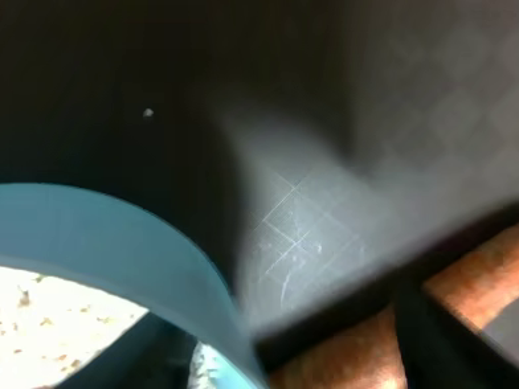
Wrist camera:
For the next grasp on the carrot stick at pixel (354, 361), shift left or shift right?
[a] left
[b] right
b
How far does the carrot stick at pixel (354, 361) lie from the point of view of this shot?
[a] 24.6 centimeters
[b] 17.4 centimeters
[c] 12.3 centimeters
c
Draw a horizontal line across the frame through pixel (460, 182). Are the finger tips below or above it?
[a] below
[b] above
a
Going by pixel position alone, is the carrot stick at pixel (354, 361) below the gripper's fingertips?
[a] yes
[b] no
a
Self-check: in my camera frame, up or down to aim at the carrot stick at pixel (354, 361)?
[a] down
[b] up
a
